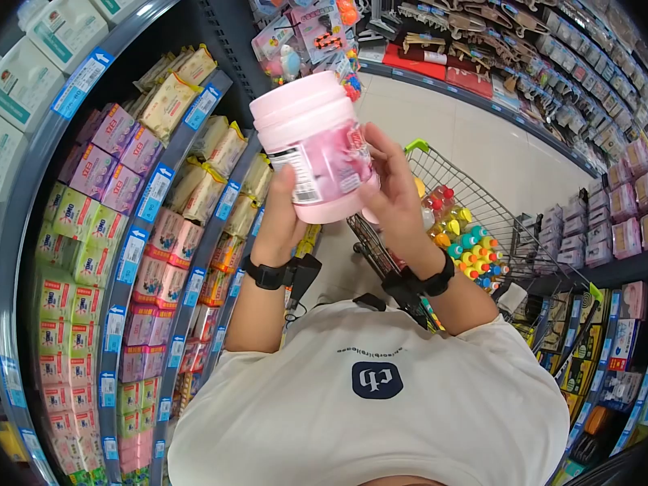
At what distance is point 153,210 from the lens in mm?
347

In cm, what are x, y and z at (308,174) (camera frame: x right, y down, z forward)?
(-1.5, -6.6, 23.4)

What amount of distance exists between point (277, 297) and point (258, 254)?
0.259ft

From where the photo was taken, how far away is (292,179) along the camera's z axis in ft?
0.79

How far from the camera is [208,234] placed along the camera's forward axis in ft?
1.79

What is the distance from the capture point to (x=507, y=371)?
0.20 meters

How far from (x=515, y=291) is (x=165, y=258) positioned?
1.07 meters

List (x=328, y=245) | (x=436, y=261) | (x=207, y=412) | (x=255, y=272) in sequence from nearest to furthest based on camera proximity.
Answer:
(x=207, y=412), (x=436, y=261), (x=255, y=272), (x=328, y=245)

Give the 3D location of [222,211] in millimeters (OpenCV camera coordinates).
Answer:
(-246, -76, 566)

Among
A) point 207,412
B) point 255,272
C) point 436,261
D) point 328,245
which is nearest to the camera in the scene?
point 207,412

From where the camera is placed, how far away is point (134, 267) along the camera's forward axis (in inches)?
13.04

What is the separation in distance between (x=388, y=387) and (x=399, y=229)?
0.17m

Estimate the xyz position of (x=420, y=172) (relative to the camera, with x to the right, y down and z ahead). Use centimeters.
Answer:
(40.2, -29.5, 95.4)

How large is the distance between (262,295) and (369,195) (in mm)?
204

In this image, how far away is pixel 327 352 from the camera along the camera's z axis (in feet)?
1.01

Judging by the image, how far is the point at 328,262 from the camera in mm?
1546

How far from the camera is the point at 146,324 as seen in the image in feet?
1.34

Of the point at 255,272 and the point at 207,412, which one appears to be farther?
the point at 255,272

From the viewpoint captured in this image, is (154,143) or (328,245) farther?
(328,245)

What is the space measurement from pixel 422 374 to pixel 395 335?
123 millimetres

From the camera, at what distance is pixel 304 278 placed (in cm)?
34.7

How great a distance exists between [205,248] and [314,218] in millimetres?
388

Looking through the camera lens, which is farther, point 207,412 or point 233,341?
point 233,341
